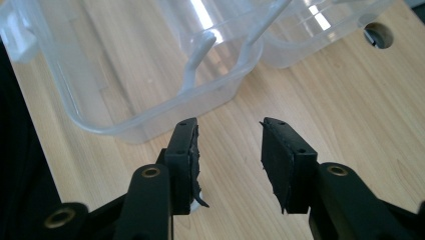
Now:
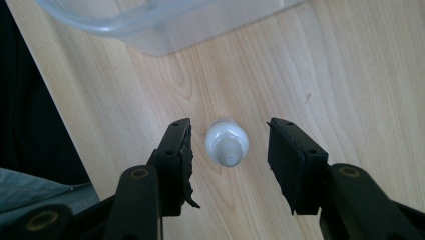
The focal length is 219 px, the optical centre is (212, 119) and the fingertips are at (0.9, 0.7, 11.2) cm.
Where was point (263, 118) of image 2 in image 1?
[216, 178]
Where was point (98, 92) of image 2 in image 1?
[92, 175]
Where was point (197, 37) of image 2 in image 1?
[164, 129]
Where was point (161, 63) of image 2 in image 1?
[140, 148]
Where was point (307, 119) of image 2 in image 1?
[248, 176]
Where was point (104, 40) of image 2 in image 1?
[100, 138]
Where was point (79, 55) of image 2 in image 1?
[81, 150]
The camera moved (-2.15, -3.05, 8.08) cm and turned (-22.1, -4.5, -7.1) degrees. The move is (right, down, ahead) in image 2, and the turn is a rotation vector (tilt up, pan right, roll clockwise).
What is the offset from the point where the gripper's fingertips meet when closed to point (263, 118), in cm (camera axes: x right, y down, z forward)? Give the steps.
In image 1: (216, 178)
Lens distortion: small
Corrected for the turn = (216, 178) rotated by (22.1, 4.5, 7.1) degrees = (231, 93)
Parallax in x = 231 − 263 = -32 px
Pixels from centre = 231 − 212 = 19 px
Depth = (focal length × move right − pixels from centre × move ahead) ÷ parallax = (219 × (-2.15) − 19 × 8.08) ÷ (-32) = (-470.85 − 153.52) ÷ (-32) = -624.37 ÷ (-32) = 19.5 cm
Right of the camera = (x − centre x) × depth ÷ focal length = (263 − 212) × 19.5 ÷ 219 = 4.5 cm
Down from the camera = (y − centre y) × depth ÷ focal length = (118 − 119) × 19.5 ÷ 219 = -0.1 cm
From the fingertips = (right, down, depth) − fingertips = (4.5, -0.1, 19.5) − (0.9, 0.7, 11.2) = (3.6, -0.8, 8.3) cm
Between the fingers? no
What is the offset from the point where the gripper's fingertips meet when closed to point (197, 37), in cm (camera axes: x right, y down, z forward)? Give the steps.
In image 1: (164, 129)
Lens distortion: small
Corrected for the turn = (164, 129) rotated by (22.1, 4.5, 7.1) degrees = (184, 37)
Parallax in x = 184 − 197 = -13 px
Pixels from centre = 184 − 212 = -28 px
Depth = (focal length × move right − pixels from centre × move ahead) ÷ parallax = (219 × (-2.15) − (-28) × 8.08) ÷ (-13) = (-470.85 − (-226.24)) ÷ (-13) = -244.61 ÷ (-13) = 18.8 cm
Right of the camera = (x − centre x) × depth ÷ focal length = (197 − 212) × 18.8 ÷ 219 = -1.3 cm
Down from the camera = (y − centre y) × depth ÷ focal length = (37 − 119) × 18.8 ÷ 219 = -7.0 cm
From the fingertips = (right, down, depth) − fingertips = (-1.3, -7.0, 18.8) − (0.9, 0.7, 11.2) = (-2.2, -7.7, 7.6) cm
Between the fingers? no
